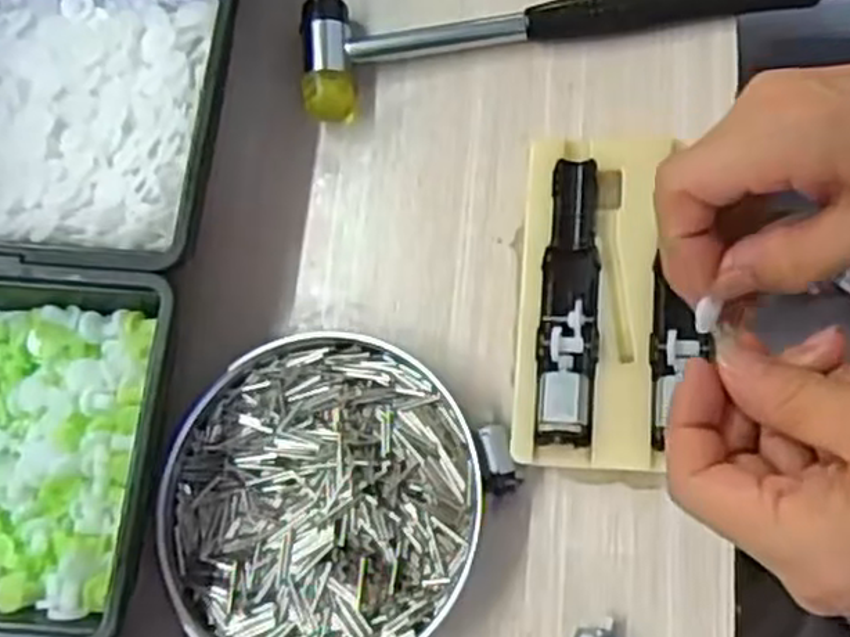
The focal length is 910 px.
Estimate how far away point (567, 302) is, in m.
0.367
